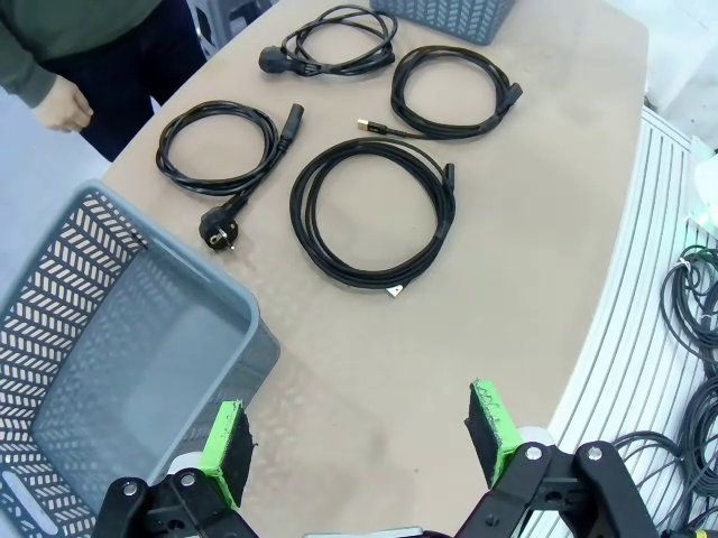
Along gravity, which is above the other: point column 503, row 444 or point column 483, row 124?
point column 503, row 444
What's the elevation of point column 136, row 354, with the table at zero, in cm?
0.0 cm
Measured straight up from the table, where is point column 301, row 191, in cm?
1.7 cm
